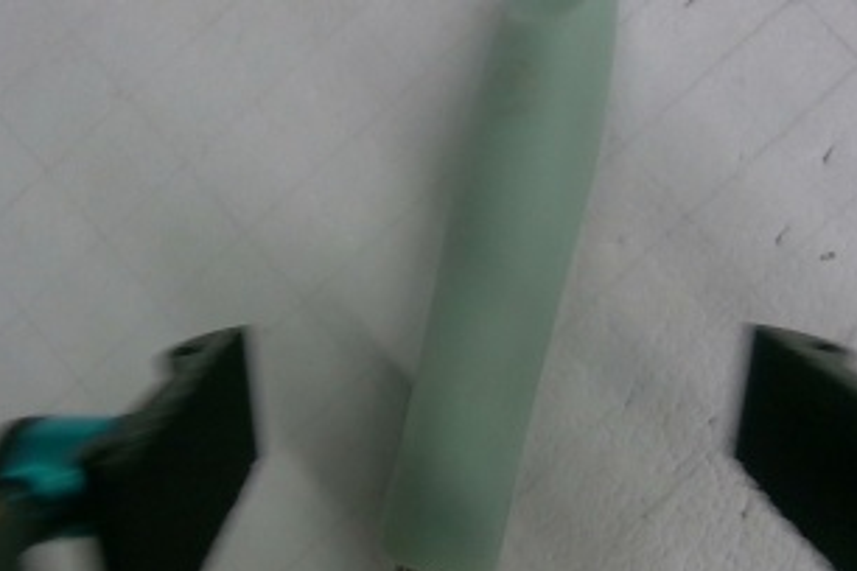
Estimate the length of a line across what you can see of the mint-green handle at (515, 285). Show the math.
Real span: about 2.1 cm
Opposite edges: (440, 268), (557, 296)
Span in the image = sqrt((557 - 440)^2 + (296 - 268)^2) = 120 px
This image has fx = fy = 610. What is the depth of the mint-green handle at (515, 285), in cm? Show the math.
Depth = focal length * real span / span in the image = 610 * 2.1 / 120 = 10.7 cm
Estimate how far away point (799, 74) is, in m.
0.122
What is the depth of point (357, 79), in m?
0.127
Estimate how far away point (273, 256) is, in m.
0.127
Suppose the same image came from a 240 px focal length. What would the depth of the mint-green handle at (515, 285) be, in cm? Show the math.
Depth = focal length * real span / span in the image = 240 * 2.1 / 120 = 4.2 cm
